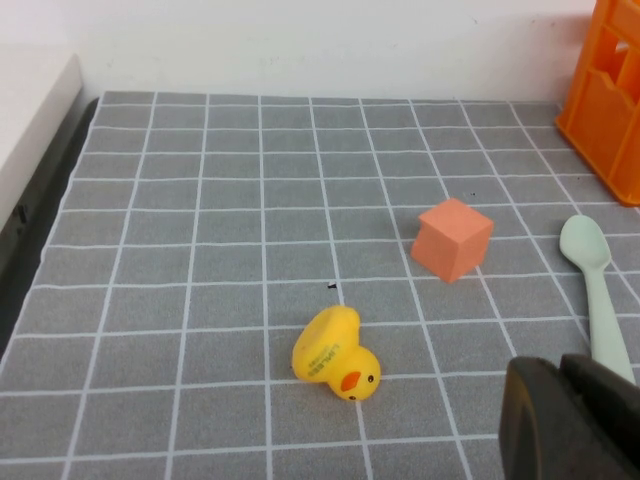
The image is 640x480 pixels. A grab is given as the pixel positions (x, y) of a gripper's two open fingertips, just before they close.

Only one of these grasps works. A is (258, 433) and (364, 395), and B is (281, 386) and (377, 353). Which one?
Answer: B

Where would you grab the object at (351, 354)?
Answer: [[274, 358], [397, 372]]

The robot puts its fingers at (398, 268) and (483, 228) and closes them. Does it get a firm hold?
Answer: Yes

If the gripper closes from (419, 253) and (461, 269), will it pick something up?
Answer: No

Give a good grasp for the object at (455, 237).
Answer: [[398, 248], [483, 275]]

